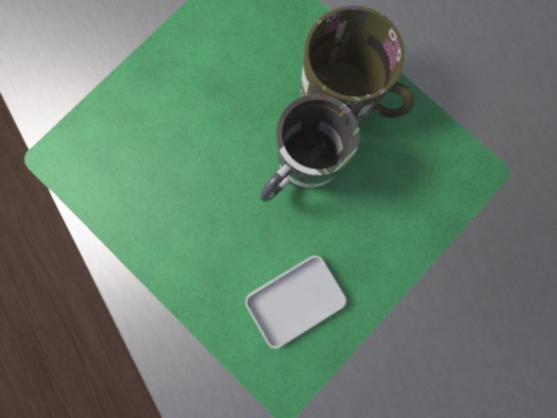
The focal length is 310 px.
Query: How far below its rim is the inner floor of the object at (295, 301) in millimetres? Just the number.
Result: 9
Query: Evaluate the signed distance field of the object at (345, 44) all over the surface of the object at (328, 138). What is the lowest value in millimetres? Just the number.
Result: 5
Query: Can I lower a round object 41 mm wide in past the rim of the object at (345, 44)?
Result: Yes
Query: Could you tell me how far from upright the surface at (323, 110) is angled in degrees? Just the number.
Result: 0
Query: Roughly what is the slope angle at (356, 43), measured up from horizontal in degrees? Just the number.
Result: 88
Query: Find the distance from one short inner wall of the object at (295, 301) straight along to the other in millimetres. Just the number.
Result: 95
